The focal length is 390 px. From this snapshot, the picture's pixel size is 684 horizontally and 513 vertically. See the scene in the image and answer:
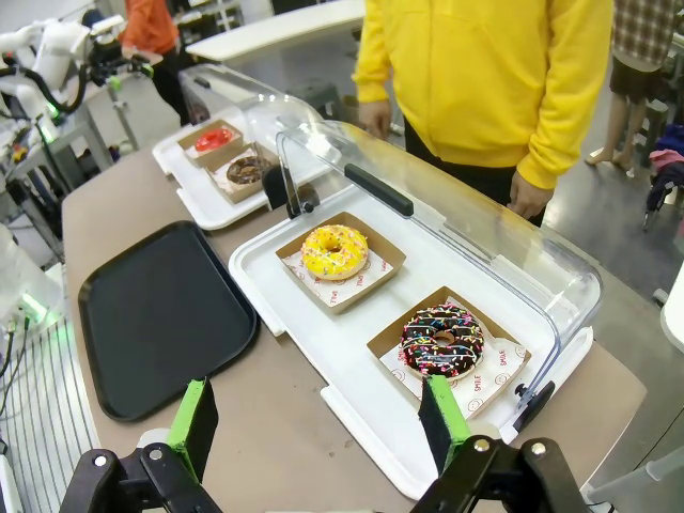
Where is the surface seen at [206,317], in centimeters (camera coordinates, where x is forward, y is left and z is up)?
(53.0, 19.5, -7.7)

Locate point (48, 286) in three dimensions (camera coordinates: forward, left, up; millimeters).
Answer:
(800, 764, -59)

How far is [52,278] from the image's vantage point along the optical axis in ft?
2.900

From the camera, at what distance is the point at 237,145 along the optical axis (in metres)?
0.839

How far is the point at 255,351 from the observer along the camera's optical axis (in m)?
0.482

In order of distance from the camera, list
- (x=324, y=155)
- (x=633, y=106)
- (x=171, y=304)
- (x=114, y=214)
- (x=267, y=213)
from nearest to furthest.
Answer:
1. (x=324, y=155)
2. (x=171, y=304)
3. (x=267, y=213)
4. (x=114, y=214)
5. (x=633, y=106)

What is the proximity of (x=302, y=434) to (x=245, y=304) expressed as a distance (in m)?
0.210

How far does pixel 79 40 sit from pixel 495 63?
948 millimetres

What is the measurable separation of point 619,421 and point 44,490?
3.028 ft

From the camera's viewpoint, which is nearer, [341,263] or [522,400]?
[522,400]

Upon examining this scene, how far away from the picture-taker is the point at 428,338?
0.415 metres

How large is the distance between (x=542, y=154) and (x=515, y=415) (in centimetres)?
39.8

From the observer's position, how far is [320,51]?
2086 mm

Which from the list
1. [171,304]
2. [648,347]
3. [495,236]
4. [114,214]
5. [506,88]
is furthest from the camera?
[648,347]

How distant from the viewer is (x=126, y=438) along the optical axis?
1.345 ft

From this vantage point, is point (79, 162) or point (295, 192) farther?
point (79, 162)

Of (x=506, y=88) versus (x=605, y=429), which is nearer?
(x=605, y=429)

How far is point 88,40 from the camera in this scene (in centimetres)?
68.7

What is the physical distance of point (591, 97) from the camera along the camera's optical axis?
44.5cm

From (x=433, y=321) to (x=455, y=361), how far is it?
56 mm

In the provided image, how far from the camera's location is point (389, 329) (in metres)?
0.442

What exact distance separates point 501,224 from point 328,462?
0.980ft

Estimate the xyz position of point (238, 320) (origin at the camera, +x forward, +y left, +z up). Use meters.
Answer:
(0.521, 0.144, -0.077)
